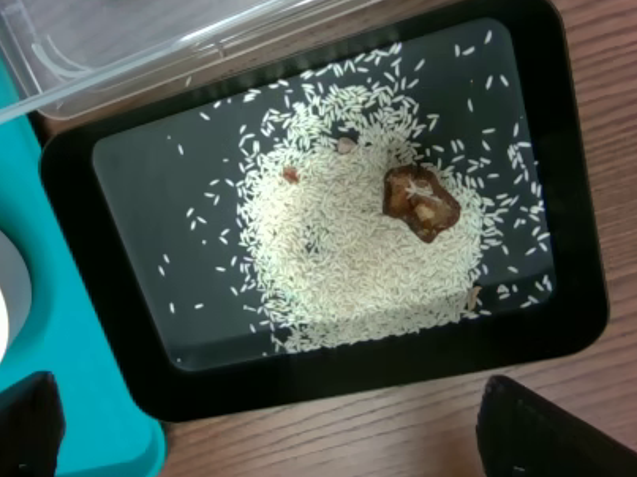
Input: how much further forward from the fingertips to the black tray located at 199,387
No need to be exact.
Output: roughly 7 inches
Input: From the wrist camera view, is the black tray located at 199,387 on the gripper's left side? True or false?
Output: true
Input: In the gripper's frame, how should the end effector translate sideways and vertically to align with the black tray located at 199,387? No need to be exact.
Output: left: 2 inches, down: 7 inches
